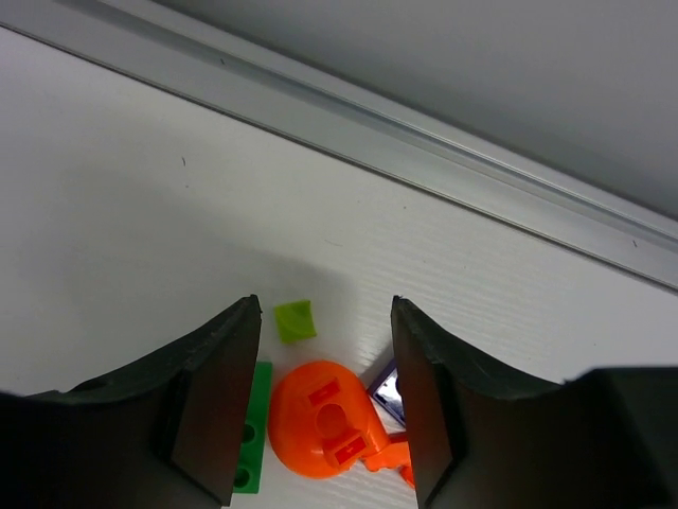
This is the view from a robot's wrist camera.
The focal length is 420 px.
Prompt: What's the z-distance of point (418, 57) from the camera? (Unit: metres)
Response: Approx. 0.206 metres

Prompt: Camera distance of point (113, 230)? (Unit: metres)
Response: Approx. 0.175 metres

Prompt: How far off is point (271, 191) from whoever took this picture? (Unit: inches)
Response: Approx. 7.5 inches

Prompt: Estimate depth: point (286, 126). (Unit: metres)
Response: Approx. 0.200 metres

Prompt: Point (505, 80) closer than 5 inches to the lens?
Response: No

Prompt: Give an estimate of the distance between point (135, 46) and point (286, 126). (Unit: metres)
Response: Approx. 0.080 metres

